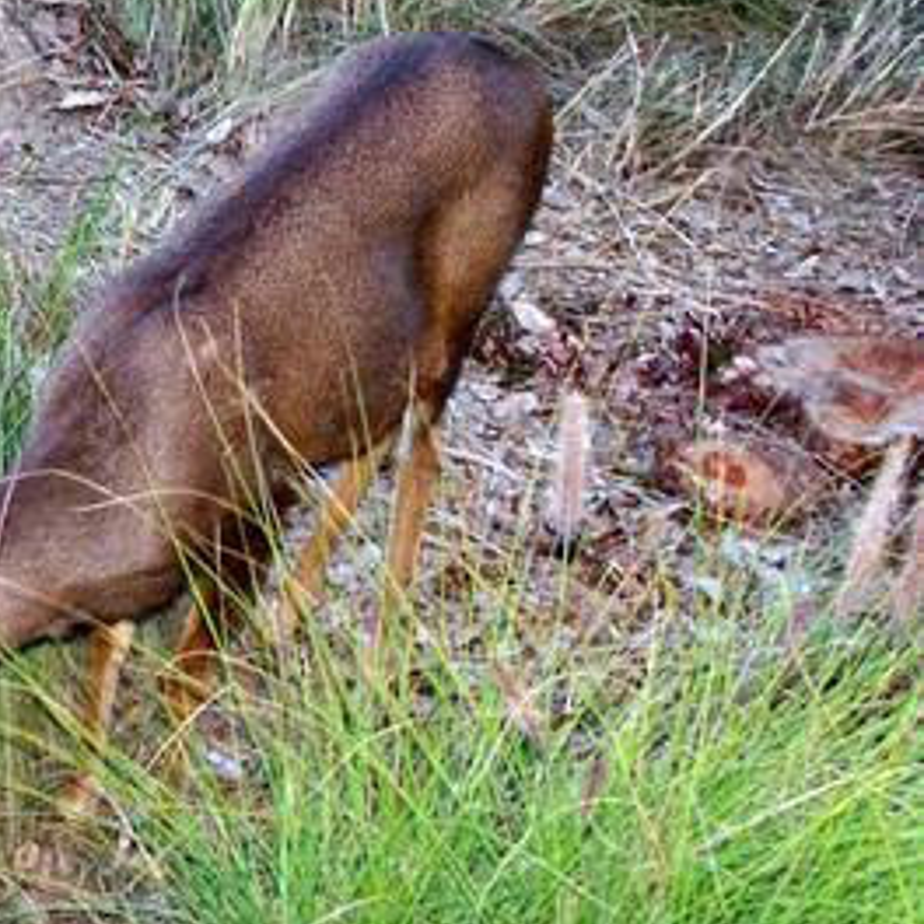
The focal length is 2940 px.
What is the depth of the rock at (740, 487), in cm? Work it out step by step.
Edge pixels: (669, 464), (794, 486)
Real size ~ 26.5 cm
Size in pixels = sqrt((794 - 669)**2 + (486 - 464)**2) = 127 px
Depth = focal length * real size / size in pixels = 2940 * 26.5 / 127 = 613.5 cm
